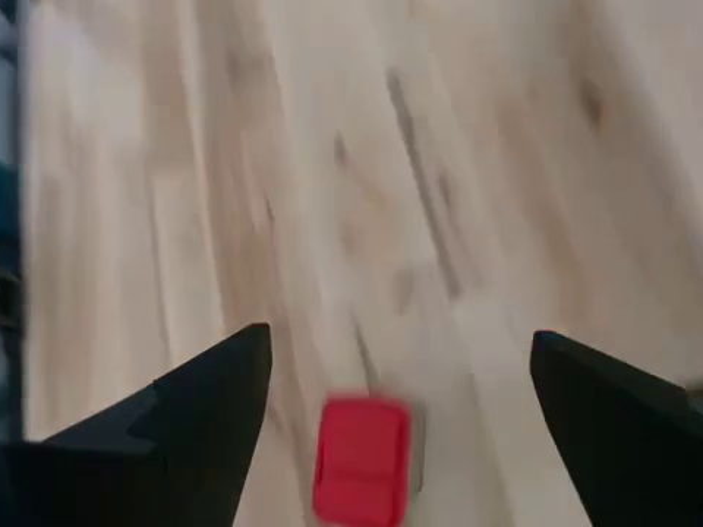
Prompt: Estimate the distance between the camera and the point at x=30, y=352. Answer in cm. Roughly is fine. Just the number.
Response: 42

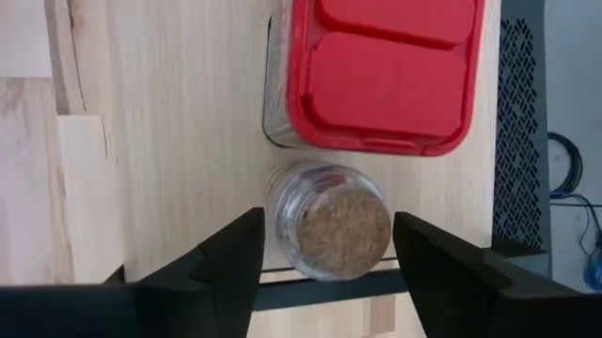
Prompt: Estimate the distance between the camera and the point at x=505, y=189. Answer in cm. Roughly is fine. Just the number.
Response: 53

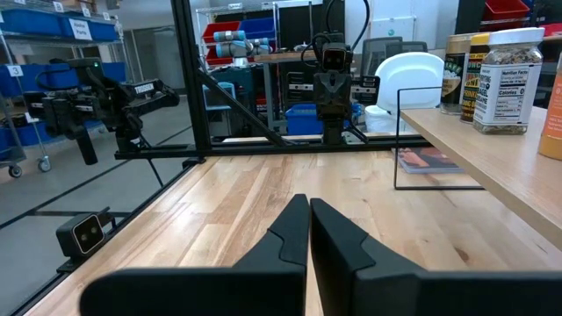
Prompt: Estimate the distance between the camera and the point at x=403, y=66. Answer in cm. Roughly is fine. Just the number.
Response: 167

